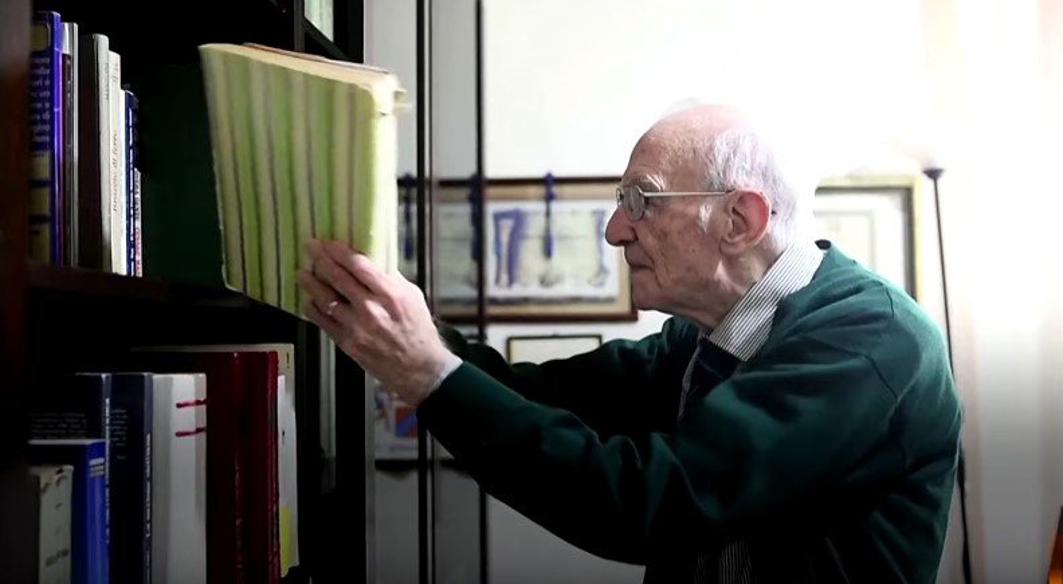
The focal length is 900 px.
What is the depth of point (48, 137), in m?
0.765
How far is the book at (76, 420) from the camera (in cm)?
83.9
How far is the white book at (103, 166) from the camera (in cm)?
84.1
